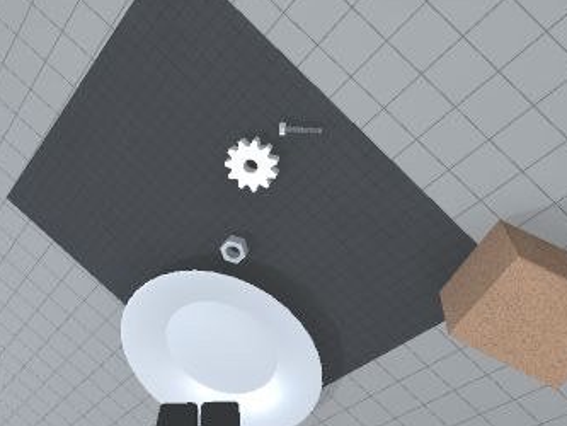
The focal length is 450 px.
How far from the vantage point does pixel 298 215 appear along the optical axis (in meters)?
0.358

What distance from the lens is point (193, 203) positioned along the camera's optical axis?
0.371 metres

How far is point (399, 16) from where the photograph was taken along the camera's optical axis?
0.284m

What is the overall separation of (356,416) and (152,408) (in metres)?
0.220

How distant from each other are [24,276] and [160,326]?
15.9 cm

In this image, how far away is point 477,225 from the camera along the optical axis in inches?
13.29

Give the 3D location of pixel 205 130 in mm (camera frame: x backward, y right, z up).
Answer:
(-340, -60, 64)

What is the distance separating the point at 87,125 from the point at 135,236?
107 millimetres

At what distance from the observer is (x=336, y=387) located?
1.415 feet

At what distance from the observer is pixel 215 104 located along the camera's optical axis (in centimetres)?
32.9

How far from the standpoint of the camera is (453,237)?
1.130ft

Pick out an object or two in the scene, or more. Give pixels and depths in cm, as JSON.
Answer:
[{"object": "nut", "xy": [230, 253], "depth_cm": 38.1}, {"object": "bolt", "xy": [297, 130], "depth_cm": 32.1}, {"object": "plate", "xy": [222, 350], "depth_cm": 43.3}, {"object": "box", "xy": [535, 305], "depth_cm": 30.2}, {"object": "gear", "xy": [246, 171], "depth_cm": 33.9}]

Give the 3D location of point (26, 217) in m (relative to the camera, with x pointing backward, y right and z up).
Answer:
(-0.413, -0.250, -0.005)

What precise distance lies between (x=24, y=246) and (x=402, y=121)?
14.65 inches

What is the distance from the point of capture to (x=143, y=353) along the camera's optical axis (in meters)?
0.444
